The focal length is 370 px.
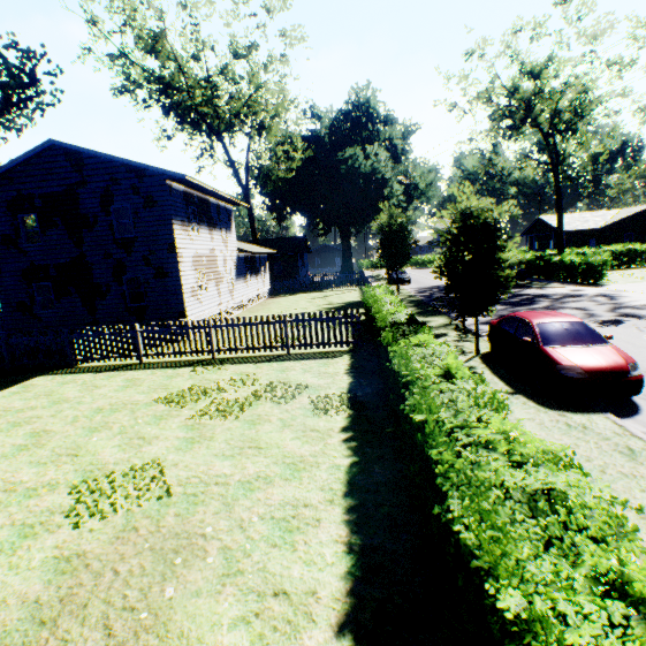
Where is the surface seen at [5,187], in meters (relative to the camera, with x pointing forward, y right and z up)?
(18.72, -16.10, 6.88)

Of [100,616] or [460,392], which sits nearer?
[100,616]

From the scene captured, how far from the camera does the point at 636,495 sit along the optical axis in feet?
16.9

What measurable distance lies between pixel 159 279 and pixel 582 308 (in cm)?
2199

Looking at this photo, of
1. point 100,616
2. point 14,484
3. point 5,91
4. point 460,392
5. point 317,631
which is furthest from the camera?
point 5,91

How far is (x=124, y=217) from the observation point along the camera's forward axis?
22.8 metres

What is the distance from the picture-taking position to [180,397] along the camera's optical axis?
10889 millimetres

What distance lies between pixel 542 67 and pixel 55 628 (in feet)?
132

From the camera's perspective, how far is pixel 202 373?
13.2 meters

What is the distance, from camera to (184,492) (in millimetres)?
6304

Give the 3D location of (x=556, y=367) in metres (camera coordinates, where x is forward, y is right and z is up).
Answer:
(8.42, 5.35, -1.03)

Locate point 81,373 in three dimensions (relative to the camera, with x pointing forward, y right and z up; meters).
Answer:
(14.58, -9.55, -2.00)

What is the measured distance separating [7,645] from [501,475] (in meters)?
5.37

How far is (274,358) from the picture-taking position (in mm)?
14393

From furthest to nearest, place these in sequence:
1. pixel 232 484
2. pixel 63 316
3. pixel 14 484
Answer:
pixel 63 316 → pixel 14 484 → pixel 232 484

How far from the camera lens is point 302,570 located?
4.52m

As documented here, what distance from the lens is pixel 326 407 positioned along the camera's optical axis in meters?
9.35

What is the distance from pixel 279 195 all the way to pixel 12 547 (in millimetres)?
52829

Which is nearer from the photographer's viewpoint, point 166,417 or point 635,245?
point 166,417

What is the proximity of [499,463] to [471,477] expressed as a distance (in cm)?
31

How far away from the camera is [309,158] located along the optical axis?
4963cm

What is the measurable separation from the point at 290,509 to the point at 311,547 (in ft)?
2.79

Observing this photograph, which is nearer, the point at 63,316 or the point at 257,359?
the point at 257,359
